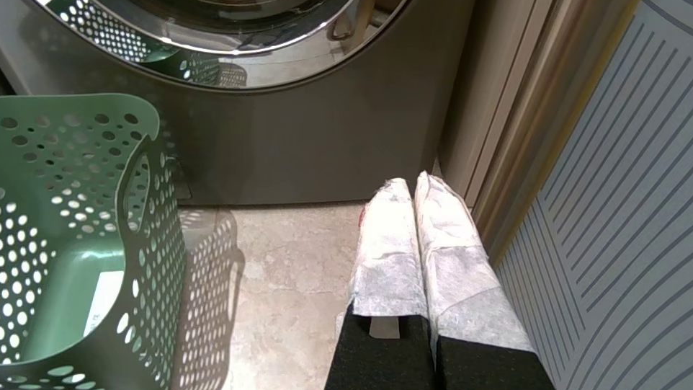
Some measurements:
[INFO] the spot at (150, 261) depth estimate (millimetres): 587
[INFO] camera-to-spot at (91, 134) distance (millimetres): 701
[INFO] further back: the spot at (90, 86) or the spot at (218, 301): spot at (218, 301)
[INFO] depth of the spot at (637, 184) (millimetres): 279
